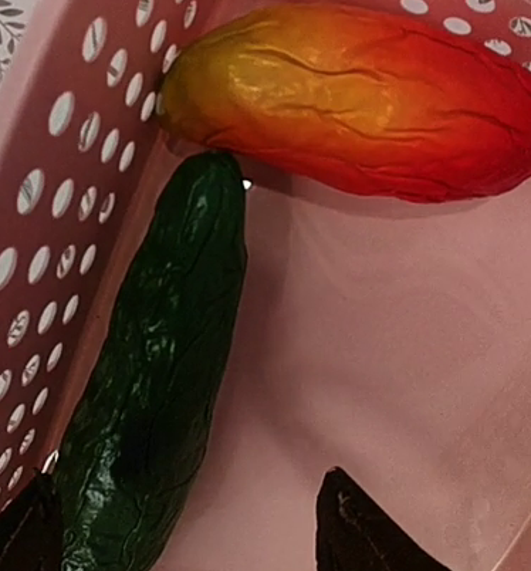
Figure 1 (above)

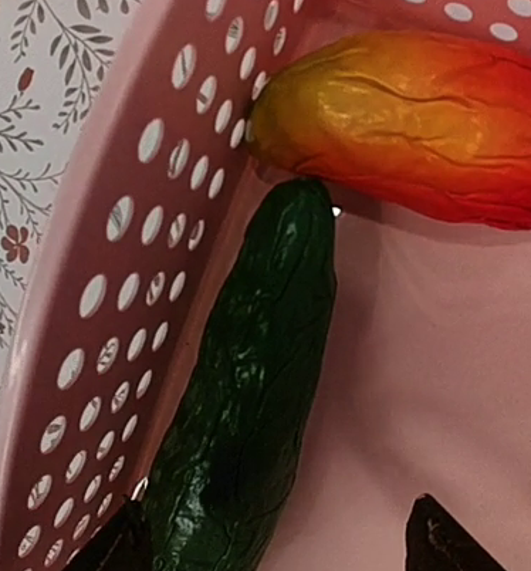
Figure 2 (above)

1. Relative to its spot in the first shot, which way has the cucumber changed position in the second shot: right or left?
Right
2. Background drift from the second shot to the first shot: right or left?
Left
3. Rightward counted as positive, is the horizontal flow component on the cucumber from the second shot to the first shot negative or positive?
Negative
